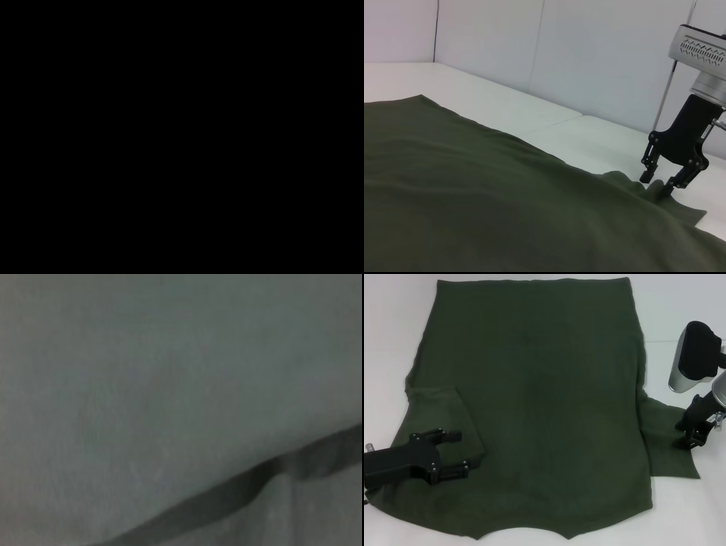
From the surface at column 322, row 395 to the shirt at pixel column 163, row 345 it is 74 millimetres.
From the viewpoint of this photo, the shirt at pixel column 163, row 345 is 211 millimetres away.
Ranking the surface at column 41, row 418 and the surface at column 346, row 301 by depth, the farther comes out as the surface at column 346, row 301.
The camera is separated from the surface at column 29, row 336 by 205 millimetres.
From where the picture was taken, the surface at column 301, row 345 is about 217 millimetres away.
